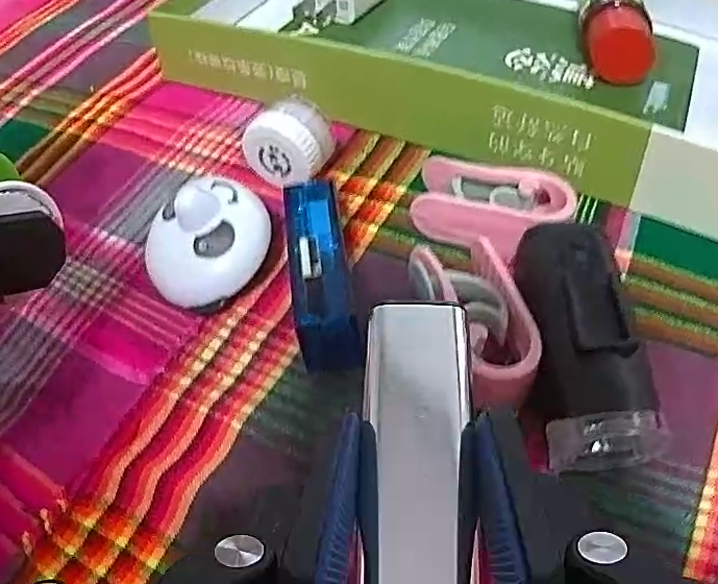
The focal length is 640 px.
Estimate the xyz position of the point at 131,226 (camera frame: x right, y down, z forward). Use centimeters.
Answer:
(-7.8, -2.2, 21.0)

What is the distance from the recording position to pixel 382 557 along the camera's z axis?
0.106m

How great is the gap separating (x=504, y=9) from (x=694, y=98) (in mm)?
103

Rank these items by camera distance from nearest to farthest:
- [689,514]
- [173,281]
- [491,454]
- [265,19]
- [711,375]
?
1. [491,454]
2. [689,514]
3. [711,375]
4. [173,281]
5. [265,19]

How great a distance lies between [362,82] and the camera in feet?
0.699

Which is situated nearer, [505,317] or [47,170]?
[505,317]

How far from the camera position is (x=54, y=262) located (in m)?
0.145

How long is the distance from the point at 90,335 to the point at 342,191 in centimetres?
9.4

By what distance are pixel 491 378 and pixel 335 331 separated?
39 millimetres

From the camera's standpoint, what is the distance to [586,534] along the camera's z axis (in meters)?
0.081

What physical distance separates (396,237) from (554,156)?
0.058 m

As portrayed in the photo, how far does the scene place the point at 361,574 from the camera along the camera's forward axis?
0.105 metres

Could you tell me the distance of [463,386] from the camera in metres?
0.125

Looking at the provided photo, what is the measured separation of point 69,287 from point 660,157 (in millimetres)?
190

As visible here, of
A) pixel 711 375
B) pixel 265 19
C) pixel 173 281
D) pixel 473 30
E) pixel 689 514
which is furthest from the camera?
pixel 265 19

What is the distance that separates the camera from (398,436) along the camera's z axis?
120 millimetres

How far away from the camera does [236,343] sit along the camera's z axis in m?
0.176

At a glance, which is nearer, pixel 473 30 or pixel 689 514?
pixel 689 514

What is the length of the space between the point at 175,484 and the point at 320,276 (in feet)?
0.211

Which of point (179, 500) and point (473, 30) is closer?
point (179, 500)

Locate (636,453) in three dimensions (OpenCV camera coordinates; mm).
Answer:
(63, 38, 134)

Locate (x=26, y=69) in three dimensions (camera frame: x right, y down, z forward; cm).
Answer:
(-18.1, -11.7, 29.7)

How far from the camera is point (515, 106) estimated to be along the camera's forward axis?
0.620 feet
